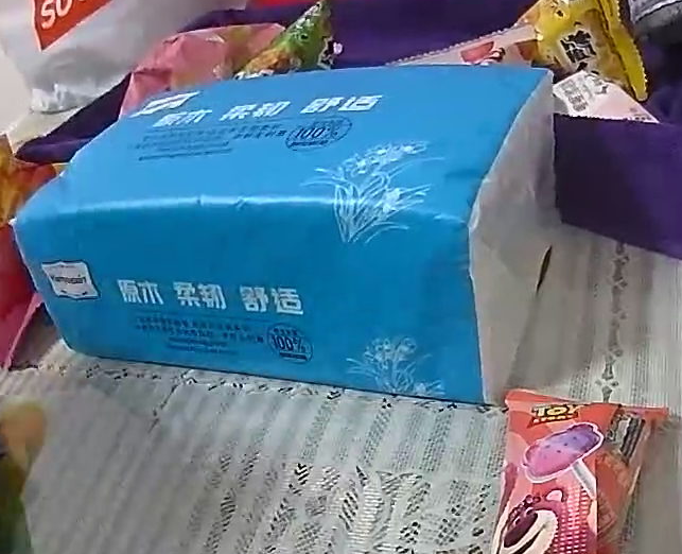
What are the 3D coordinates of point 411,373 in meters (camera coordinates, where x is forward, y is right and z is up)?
(0.157, 0.017, -0.023)

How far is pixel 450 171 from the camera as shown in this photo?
136mm

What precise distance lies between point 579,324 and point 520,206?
39 mm

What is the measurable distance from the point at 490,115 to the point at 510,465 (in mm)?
84

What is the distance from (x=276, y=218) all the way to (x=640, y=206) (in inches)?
4.46

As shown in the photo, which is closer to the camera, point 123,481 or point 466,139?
point 466,139

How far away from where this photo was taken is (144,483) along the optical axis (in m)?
0.165

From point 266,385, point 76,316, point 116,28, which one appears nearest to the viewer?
point 266,385

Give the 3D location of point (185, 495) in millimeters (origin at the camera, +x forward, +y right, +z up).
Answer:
(158, -42, -52)

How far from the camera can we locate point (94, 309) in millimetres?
199

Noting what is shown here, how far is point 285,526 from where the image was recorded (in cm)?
14.2

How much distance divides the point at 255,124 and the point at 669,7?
0.679 feet

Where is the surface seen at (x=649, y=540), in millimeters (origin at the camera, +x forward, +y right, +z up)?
(114, 61, -53)

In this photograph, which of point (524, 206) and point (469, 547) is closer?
point (469, 547)

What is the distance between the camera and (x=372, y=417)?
161 millimetres

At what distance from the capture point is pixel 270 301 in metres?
0.164

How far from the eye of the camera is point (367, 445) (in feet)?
0.507

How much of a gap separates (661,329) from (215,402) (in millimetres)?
126

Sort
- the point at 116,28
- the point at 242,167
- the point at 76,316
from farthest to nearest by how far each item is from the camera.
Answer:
the point at 116,28 > the point at 76,316 > the point at 242,167

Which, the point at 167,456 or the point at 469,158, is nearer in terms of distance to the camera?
the point at 469,158

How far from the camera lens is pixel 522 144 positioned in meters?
0.158

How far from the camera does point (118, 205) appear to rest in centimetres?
17.1
